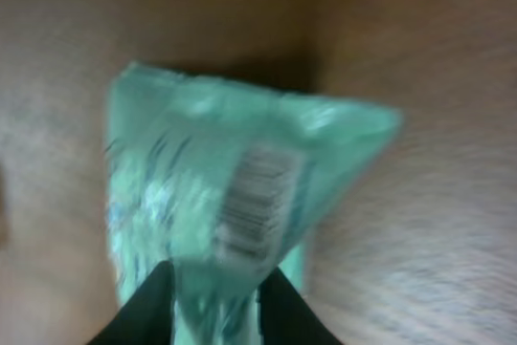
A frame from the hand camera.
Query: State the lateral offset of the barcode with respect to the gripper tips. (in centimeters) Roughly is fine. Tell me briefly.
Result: Around 1 cm to the right.
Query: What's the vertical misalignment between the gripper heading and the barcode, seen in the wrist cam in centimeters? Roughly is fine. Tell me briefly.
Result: That's 3 cm up, gripper frame.
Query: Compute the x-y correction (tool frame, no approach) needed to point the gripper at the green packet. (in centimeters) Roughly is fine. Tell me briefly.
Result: You'd go 1 cm to the right and 4 cm up.
